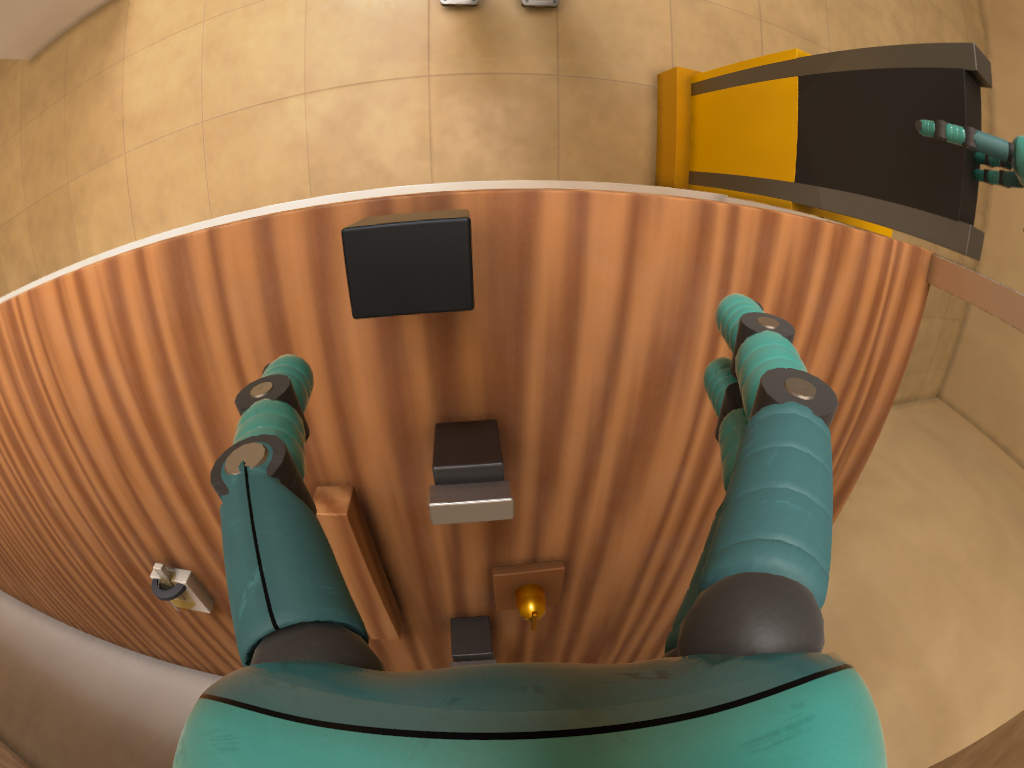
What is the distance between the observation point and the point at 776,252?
10.88 inches

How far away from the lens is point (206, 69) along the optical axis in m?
0.698

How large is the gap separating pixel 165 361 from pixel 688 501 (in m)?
0.507

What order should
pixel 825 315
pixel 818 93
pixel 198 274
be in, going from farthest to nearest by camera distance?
pixel 818 93, pixel 825 315, pixel 198 274

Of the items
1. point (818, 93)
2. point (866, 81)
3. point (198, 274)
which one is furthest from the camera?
point (818, 93)

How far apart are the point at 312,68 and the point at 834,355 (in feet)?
4.045

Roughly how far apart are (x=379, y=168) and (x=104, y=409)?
0.889m

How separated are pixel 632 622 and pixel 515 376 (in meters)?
0.443

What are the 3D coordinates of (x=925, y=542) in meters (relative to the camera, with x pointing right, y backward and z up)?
(1.433, -0.857, -0.549)

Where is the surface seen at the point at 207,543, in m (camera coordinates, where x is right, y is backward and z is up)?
(-0.343, -0.359, -0.180)

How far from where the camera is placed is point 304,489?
0.086m

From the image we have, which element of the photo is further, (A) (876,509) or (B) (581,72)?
(A) (876,509)

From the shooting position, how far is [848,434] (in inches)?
15.52

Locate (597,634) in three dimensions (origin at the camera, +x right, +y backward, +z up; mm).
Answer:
(123, -519, -362)

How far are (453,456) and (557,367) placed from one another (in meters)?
0.099

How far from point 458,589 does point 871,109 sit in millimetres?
854

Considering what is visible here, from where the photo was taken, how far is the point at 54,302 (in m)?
0.210

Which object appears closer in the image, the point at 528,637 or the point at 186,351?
the point at 186,351

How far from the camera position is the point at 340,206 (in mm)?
231

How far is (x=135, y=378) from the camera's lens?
26.0 centimetres

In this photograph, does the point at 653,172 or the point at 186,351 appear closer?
the point at 186,351

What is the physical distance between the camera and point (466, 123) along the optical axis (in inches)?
35.87

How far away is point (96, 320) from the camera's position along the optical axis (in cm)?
22.9
